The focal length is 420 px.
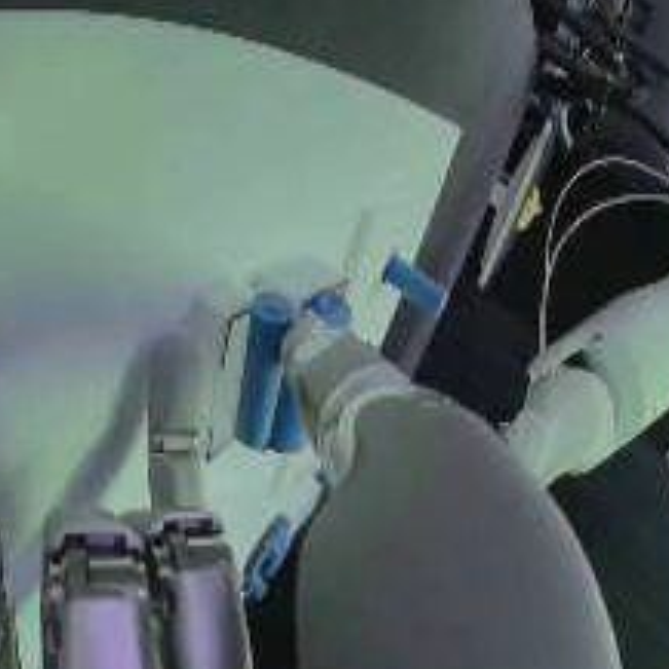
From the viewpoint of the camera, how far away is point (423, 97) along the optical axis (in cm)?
23.6

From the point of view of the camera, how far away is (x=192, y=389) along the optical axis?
0.139 metres

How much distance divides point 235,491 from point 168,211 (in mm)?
162

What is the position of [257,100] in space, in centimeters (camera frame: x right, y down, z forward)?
(-2.1, -5.8, 12.1)

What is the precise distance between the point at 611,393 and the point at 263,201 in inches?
15.97

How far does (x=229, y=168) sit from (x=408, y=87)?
0.130m

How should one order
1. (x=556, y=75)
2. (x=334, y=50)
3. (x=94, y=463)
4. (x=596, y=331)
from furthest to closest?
(x=556, y=75) → (x=596, y=331) → (x=334, y=50) → (x=94, y=463)

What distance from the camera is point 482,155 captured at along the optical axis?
47.3 centimetres

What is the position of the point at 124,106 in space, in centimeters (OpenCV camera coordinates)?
(-4.4, -4.4, 8.3)

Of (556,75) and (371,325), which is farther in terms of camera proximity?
(556,75)

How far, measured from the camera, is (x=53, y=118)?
0.069m

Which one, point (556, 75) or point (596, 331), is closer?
point (596, 331)

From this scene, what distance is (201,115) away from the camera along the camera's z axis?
0.343ft

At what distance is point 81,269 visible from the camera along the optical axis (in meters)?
0.087

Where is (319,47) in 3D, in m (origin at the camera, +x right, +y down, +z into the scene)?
(-0.002, -0.080, 0.137)

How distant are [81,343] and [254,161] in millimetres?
70

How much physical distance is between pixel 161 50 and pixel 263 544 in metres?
0.316

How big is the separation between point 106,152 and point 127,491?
0.099 m

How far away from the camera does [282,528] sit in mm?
348

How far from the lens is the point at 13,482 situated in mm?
84

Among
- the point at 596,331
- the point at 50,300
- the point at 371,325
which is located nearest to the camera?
the point at 50,300

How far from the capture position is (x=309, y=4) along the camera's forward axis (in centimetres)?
12.4

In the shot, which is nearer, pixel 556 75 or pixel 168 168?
pixel 168 168
